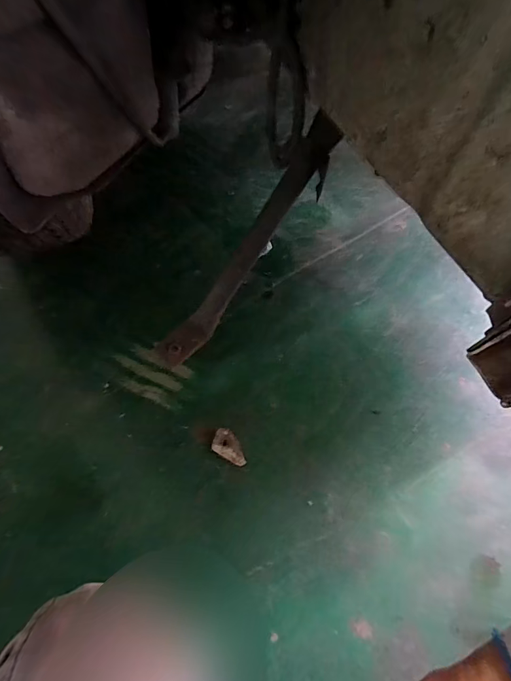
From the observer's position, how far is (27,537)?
0.574m

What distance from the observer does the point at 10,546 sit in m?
0.581

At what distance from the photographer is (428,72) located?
185 millimetres

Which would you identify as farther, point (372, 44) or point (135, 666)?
point (135, 666)

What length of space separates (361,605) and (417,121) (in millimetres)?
648

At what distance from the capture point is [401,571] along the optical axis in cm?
59.9

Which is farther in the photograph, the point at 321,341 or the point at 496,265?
the point at 321,341

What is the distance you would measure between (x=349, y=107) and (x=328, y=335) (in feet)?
1.873

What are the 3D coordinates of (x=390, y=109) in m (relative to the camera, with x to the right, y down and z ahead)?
(0.077, -0.132, 0.214)

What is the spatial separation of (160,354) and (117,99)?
0.199 meters

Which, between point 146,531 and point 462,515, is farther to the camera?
point 462,515

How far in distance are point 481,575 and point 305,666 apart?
309mm

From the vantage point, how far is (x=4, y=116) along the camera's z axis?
0.237 m

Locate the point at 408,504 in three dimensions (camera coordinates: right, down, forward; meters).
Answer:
(0.259, 0.278, 0.642)

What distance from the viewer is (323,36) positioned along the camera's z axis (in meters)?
0.238

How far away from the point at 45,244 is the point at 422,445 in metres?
0.747

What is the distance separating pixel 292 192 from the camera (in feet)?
0.988

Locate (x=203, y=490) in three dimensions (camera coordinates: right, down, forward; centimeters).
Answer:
(-8.4, 24.4, 62.1)

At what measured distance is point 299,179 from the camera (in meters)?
0.297

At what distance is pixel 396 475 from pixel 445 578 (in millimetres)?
159

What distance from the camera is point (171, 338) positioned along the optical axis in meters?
0.352

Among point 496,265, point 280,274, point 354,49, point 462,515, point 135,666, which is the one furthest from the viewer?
point 280,274

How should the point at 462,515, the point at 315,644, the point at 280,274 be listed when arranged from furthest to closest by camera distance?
the point at 280,274 > the point at 462,515 > the point at 315,644
